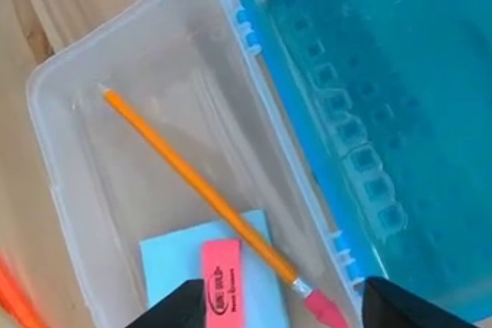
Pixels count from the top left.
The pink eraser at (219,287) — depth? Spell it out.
Ten inches.
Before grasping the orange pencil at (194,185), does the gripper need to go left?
Yes.
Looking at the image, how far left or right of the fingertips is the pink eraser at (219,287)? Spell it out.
Left by one inch.
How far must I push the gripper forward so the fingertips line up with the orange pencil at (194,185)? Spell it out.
Six inches.
